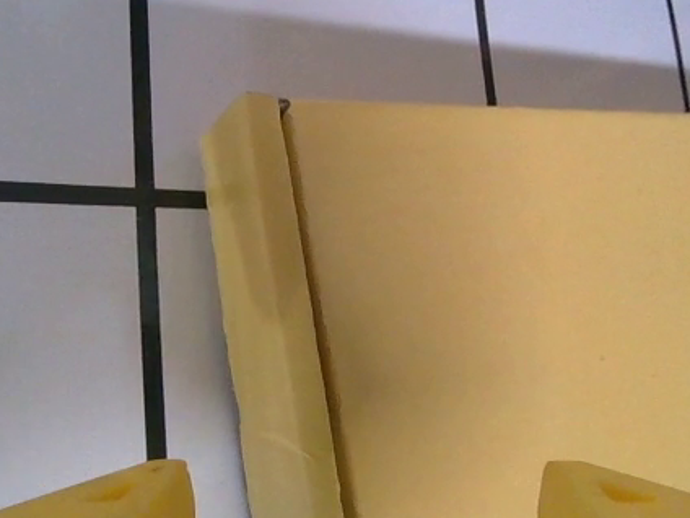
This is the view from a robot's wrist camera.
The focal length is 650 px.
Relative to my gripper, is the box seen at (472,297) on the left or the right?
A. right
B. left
A.
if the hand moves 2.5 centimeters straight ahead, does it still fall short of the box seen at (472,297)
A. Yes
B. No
A.
